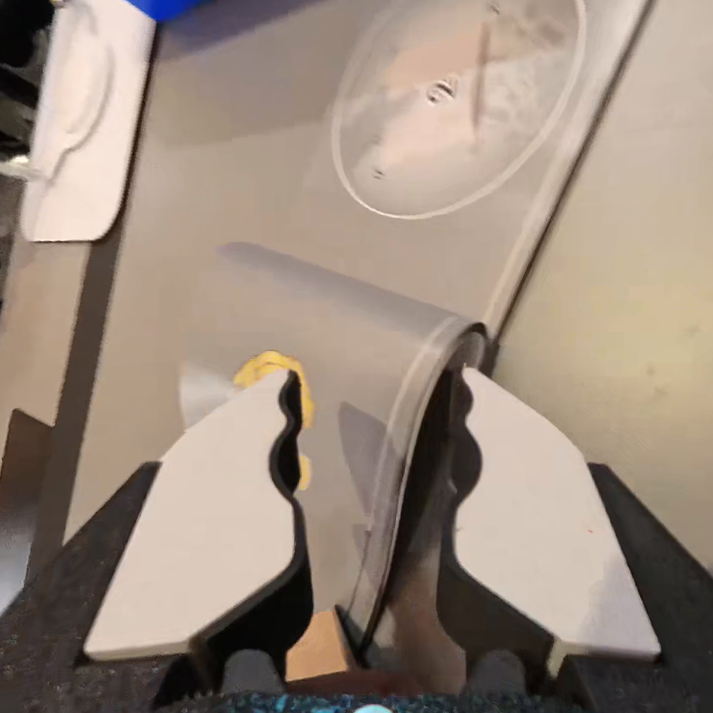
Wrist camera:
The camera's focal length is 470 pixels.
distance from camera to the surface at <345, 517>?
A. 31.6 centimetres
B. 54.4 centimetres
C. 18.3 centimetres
C

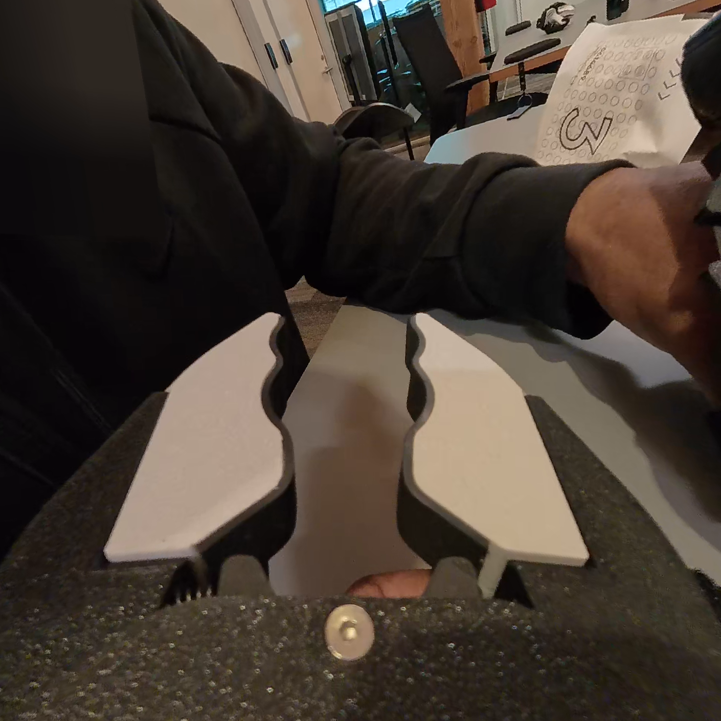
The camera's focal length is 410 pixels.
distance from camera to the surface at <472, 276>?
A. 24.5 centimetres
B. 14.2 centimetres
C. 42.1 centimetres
A

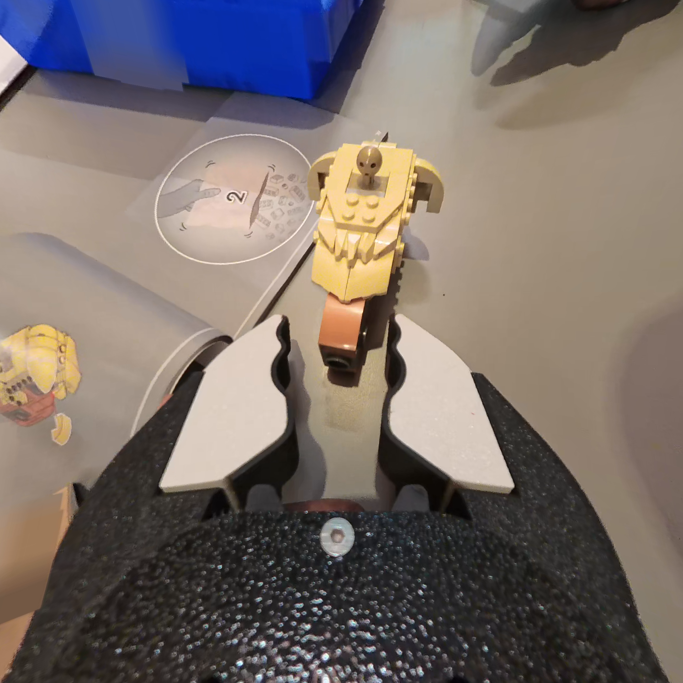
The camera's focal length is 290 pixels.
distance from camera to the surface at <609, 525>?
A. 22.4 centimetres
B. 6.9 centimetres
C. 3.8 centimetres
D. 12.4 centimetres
D

